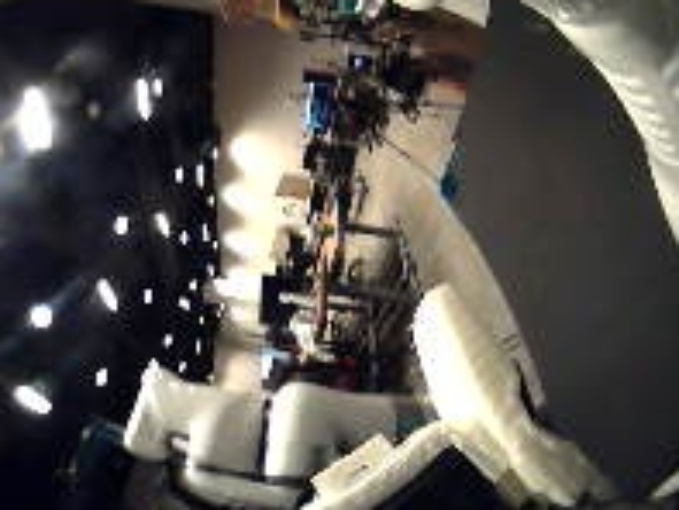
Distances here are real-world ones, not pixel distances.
* **direct distance point column 291, row 43–point column 94, row 122:** 4.1 m
* **point column 70, row 132 depth (from camera):** 1.9 m
* **dist point column 163, row 318 to point column 115, row 335:** 1.6 m
